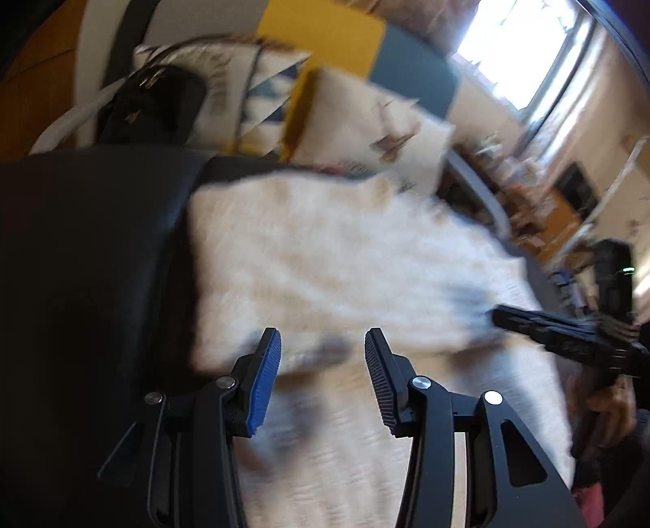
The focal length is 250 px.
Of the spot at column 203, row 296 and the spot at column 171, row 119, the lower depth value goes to the spot at column 203, row 296.
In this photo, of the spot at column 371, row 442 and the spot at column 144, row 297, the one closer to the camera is the spot at column 371, row 442.
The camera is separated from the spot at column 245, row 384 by 3.1 in.
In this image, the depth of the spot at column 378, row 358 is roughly 3.9 in.
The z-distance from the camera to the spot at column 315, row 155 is 26.1 in.
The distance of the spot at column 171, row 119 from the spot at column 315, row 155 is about 16.1 in.
